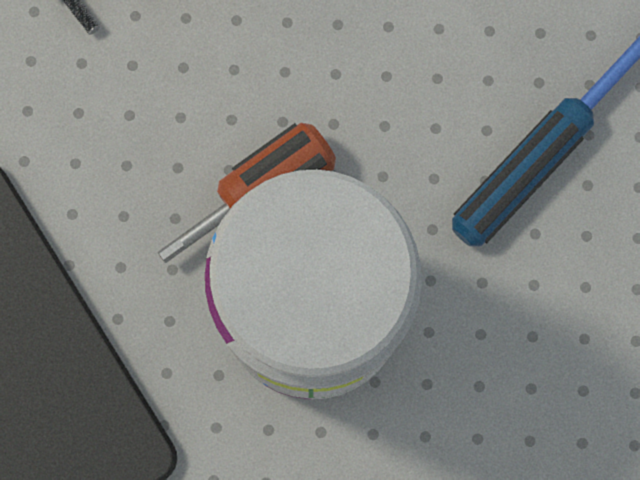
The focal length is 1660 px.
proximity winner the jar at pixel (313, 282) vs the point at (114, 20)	the jar at pixel (313, 282)
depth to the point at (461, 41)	66.8 cm
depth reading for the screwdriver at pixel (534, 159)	64.5 cm
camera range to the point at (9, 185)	65.2 cm
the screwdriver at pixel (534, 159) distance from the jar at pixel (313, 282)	16.1 cm
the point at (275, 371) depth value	53.0 cm
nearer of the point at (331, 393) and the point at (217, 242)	the point at (217, 242)
